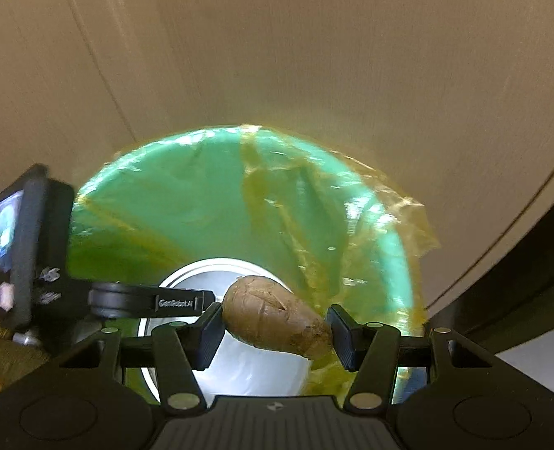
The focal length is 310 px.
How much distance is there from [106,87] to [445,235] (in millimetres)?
377

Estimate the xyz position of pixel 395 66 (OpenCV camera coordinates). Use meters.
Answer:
(0.085, -0.115, 0.191)

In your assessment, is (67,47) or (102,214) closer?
(67,47)

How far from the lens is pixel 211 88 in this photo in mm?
274

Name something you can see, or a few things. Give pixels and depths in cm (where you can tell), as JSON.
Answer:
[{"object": "small lit screen", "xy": [8, 230]}, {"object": "pale beige floor", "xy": [312, 40], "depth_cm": 19.9}, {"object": "thin yellowish plastic liner", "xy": [415, 222]}]

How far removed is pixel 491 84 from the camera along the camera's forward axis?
16.3 cm

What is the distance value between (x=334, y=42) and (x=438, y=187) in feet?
0.53

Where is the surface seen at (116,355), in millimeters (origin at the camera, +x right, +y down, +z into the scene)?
(-43, 34, 70)

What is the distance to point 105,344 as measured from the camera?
0.244ft

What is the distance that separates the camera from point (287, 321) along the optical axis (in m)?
0.12

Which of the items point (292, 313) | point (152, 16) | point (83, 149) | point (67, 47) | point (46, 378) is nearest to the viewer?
point (46, 378)

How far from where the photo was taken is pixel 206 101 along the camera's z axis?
0.29 metres

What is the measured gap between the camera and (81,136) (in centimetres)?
23.9

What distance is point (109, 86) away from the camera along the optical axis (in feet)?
0.80

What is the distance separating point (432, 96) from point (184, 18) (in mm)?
210

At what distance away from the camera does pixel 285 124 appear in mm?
282

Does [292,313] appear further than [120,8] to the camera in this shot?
No

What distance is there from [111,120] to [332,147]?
218 millimetres
